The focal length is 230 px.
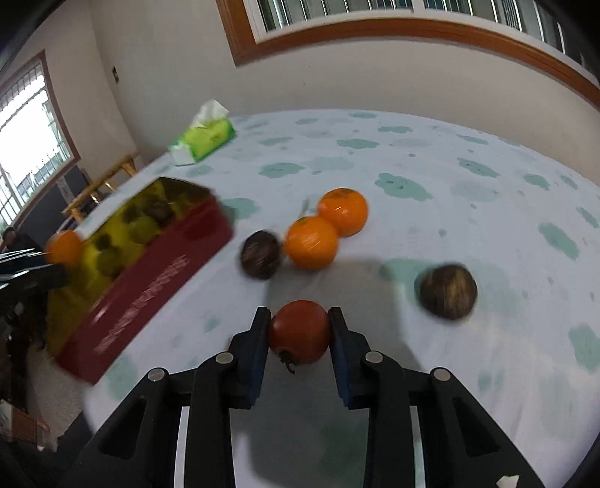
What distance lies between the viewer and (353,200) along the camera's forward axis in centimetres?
17.3

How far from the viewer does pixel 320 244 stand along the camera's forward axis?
15.4 centimetres

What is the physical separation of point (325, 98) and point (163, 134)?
1531mm

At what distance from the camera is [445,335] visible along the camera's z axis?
0.380ft

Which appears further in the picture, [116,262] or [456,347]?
[116,262]

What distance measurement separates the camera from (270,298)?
0.163 m

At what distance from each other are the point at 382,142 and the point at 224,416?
14.72 inches

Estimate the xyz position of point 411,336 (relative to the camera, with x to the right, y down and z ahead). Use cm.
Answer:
(6.9, 4.9, 12.2)

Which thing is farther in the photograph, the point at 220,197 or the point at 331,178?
the point at 220,197

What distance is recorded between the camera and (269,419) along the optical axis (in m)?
0.106

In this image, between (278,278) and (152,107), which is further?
(152,107)

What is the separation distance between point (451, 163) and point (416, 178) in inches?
3.20

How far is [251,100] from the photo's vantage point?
84.6 centimetres

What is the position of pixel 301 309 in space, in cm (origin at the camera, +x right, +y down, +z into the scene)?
(0.1, 2.6, 10.8)

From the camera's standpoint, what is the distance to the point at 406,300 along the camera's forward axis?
0.457 feet

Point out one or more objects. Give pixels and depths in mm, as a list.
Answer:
- green tissue pack (204, 139): 410 mm
- red tomato (299, 332): 99 mm
- cloud-patterned tablecloth (450, 180): 218 mm
- dark brown round fruit (261, 255): 161 mm

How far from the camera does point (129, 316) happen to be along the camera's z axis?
151 millimetres

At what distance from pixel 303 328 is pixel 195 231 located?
0.133 metres
